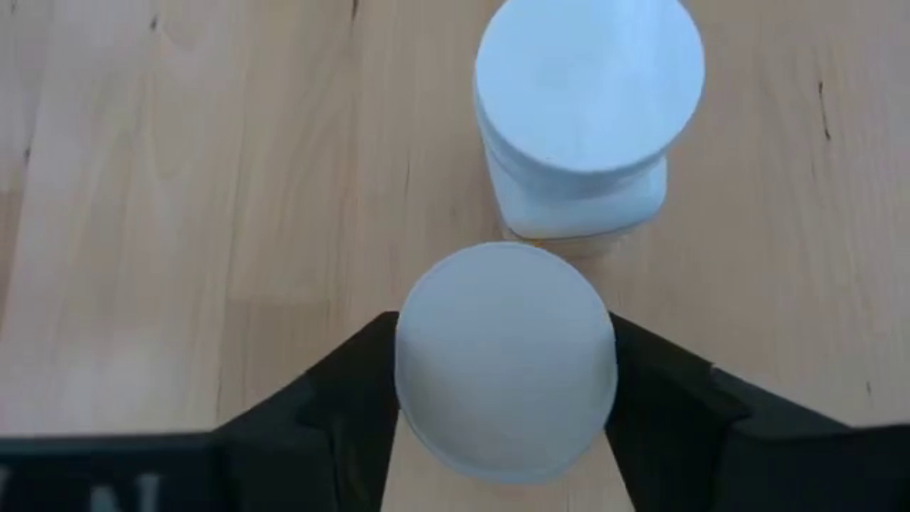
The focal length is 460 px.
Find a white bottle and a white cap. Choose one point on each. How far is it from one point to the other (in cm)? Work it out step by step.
White bottle: pixel (589, 71), depth ≈ 7.7 cm
White cap: pixel (504, 339), depth ≈ 9.0 cm
Gap in the image plane ≈ 4.9 cm
Depth gap = 9.0 - 7.7 = 1.3 cm
Distance = √(gap in the image plane² + depth gap²) = √(4.9² + 1.3²) = 5.1 cm
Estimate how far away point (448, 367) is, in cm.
9.0
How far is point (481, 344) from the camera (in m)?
0.09
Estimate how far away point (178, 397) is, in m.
0.17
